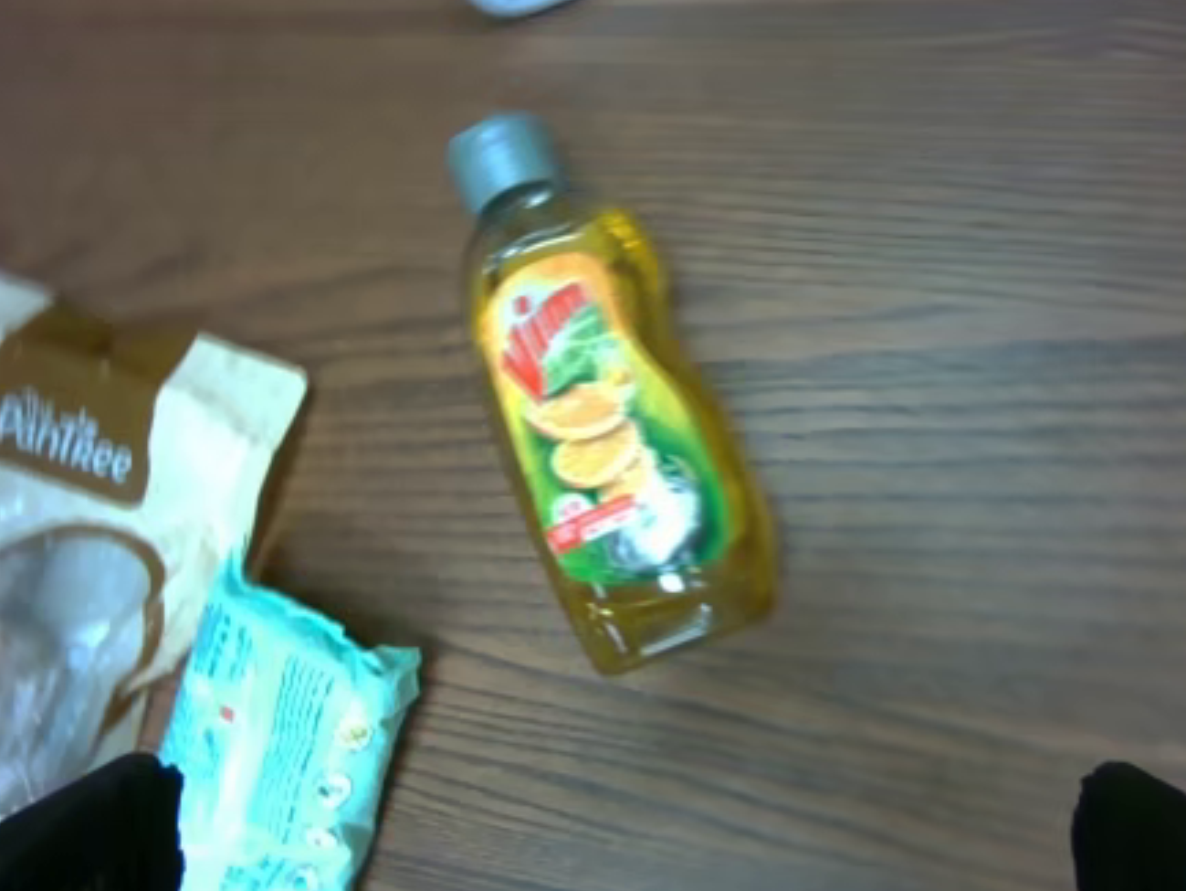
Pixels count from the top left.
Q: Suppose a haze effect is added that grows stronger toward the bottom of the picture; which of the grey cap seen at <502, 152> or the bottle seen at <642, 505> looks hazier?
A) the bottle B) the grey cap
A: A) the bottle
Q: Treating the picture as a map oriented with south at the top, which is further south: the bottle seen at <642, 505> or the grey cap seen at <502, 152>?
A) the grey cap B) the bottle
A: A) the grey cap
